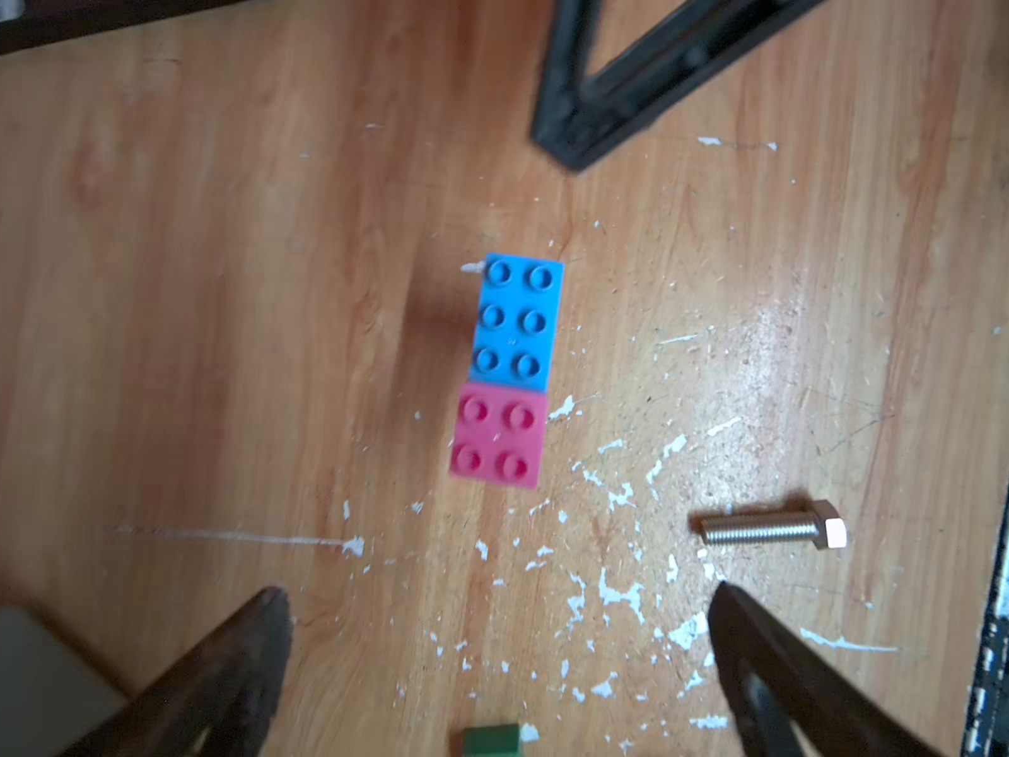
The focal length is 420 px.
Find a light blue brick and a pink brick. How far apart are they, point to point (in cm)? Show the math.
Light blue brick: at (521, 282), depth ≈ 16.0 cm
Pink brick: at (501, 414), depth ≈ 14.9 cm
Difference in the image plane ≈ 4.6 cm
Depth difference = 16.0 - 14.9 = 1.1 cm
Straight-line distance = sqrt(difference in the image plane^2 + depth difference^2) = sqrt(4.6^2 + 1.1^2) = 4.7 cm
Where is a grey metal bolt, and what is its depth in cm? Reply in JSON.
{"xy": [816, 527], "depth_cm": 21.8}
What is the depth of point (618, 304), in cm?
24.1
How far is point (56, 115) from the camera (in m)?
0.27
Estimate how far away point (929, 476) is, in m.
0.23
